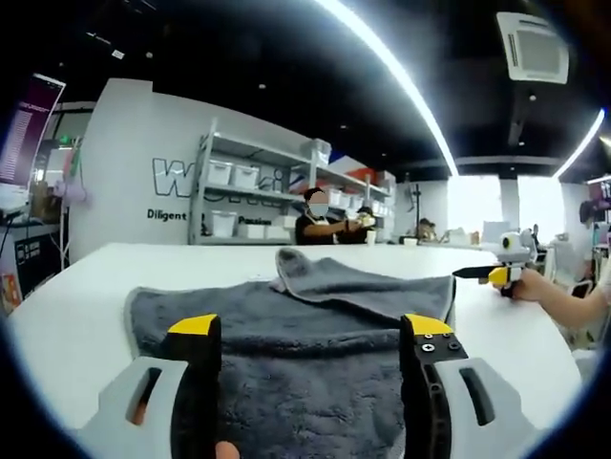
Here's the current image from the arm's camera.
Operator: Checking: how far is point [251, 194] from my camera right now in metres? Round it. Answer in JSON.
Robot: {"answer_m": 2.6}
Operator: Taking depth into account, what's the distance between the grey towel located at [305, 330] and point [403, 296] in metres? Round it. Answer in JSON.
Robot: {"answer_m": 0.2}
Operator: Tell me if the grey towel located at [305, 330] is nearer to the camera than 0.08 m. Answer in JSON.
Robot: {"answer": false}
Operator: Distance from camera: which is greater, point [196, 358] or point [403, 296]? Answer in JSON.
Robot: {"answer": "point [403, 296]"}
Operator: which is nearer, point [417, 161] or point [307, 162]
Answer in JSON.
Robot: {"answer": "point [307, 162]"}
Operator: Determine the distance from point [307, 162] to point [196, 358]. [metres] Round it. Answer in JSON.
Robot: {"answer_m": 2.9}
